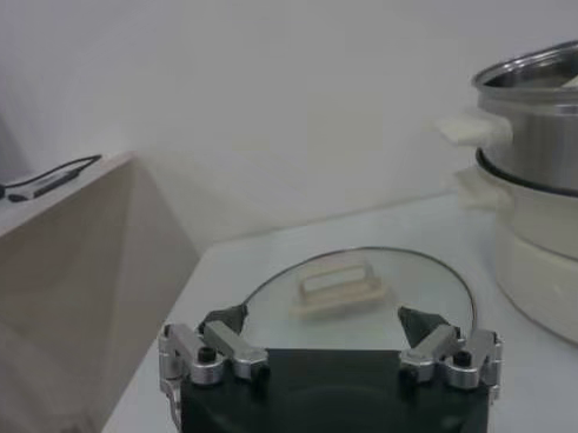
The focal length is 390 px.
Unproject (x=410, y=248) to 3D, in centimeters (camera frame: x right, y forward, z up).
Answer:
(17.0, 53.3, -4.5)

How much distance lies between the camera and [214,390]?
14.2cm

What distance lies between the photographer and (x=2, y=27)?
0.629m

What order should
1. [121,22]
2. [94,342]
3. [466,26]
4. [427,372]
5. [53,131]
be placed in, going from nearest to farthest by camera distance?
[427,372], [466,26], [121,22], [53,131], [94,342]

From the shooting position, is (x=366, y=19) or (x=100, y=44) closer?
(x=366, y=19)

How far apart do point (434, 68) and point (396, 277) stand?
1.071ft

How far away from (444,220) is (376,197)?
0.435 ft

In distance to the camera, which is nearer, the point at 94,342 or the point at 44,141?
the point at 44,141

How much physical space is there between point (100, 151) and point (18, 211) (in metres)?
0.260

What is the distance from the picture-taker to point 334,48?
0.583 m

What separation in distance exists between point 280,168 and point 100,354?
60.7 cm

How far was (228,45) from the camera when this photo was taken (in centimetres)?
60.0

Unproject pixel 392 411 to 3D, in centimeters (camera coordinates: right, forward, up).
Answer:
(3.5, 12.6, -6.5)

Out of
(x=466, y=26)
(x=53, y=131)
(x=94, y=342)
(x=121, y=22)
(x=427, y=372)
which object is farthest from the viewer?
(x=94, y=342)

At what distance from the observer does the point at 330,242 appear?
0.612m

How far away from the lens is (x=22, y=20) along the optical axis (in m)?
0.621

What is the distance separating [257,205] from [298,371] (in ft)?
1.841

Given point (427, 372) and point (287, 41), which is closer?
point (427, 372)

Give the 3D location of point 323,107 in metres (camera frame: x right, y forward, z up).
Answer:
(0.055, 0.620, 0.174)

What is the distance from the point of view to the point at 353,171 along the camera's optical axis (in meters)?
0.657

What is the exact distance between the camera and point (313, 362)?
0.155 m

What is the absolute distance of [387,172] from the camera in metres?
0.651

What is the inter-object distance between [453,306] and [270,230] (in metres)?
0.382
